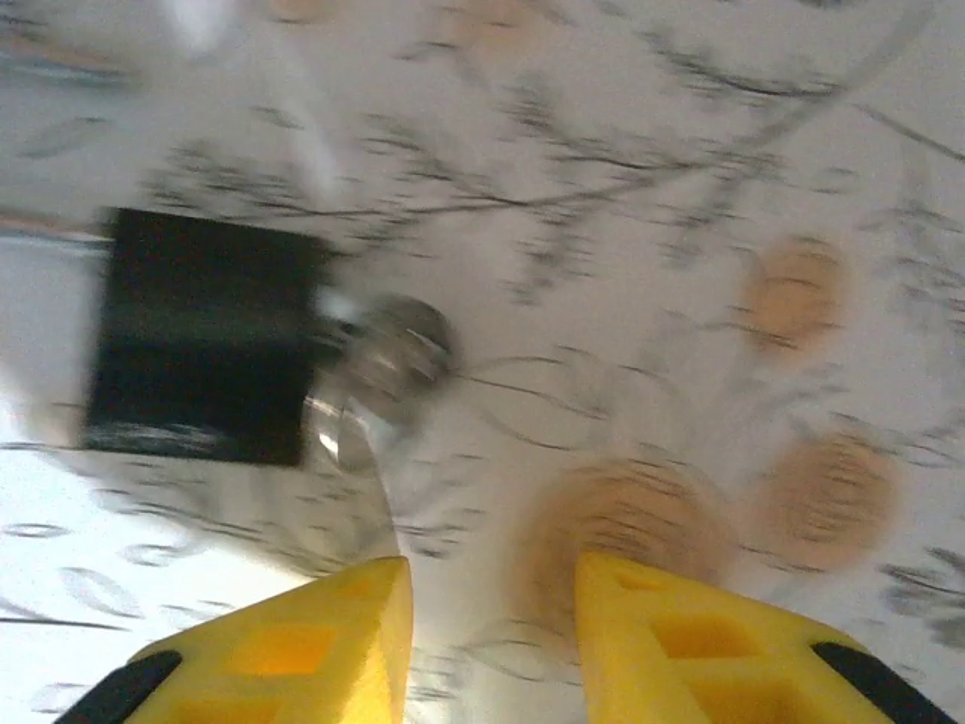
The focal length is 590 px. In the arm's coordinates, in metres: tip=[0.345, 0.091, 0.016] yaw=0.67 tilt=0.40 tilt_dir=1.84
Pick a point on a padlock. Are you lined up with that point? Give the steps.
Padlock: pixel (202, 335)
Spot straight below the gripper: (489, 574)
Offset right in the picture ≈ -0.041 m
Offset up in the picture ≈ 0.042 m
Picture right, in the arm's axes = (cos(yaw), sin(yaw)) = (cos(0.67), sin(0.67)) = (0.784, 0.621)
Picture up, in the arm's axes = (-sin(yaw), cos(yaw)) = (-0.621, 0.784)
Move = offset right · picture right + offset up · picture up = -0.041 · (0.784, 0.621) + 0.042 · (-0.621, 0.784) = (-0.058, 0.007) m
Target = tip + move = (0.345, 0.091) + (-0.058, 0.007) = (0.287, 0.098) m
Length of the move = √((-0.058)² + 0.007²) = 0.058 m
Lined up (within 0.02 m)? 0.058 ≥ 0.02, so no
